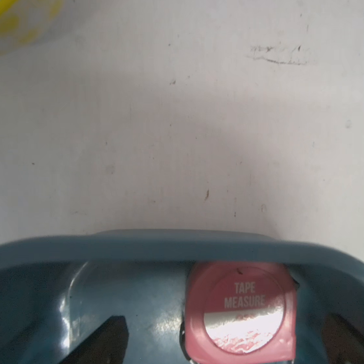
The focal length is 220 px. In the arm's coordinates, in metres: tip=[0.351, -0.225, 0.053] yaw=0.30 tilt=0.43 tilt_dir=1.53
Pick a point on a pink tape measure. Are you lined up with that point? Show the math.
Pink tape measure: at (242, 309)
Going straight down, the gripper lands at: (210, 313)
Error right in the image ≈ 0.015 m
Error up in the image ≈ 0.001 m
Image right, in the arm's axes = (cos(yaw), sin(yaw)) = (cos(0.30), sin(0.30)) = (0.955, 0.296)
Image up, in the arm's axes = (-sin(yaw), cos(yaw)) = (-0.296, 0.955)
Move = error right × image right + error up × image up = 0.015 × (0.955, 0.296) + 0.001 × (-0.296, 0.955) = (0.014, 0.005) m
Goal = tip + move = (0.351, -0.225) + (0.014, 0.005) = (0.365, -0.220) m
Length of the move = √(0.014² + 0.005²) = 0.015 m
Lined up (within 0.02 m)? 0.015 < 0.02, so yes
